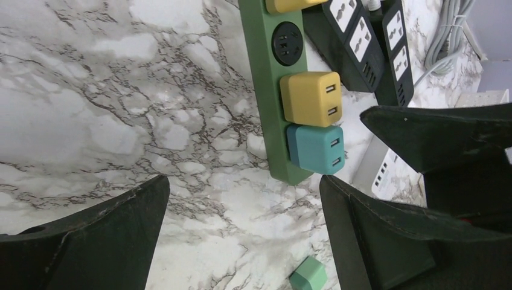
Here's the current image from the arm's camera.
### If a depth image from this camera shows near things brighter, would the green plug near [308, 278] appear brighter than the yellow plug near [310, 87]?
No.

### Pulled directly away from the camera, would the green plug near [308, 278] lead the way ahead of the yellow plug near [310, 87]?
Yes.

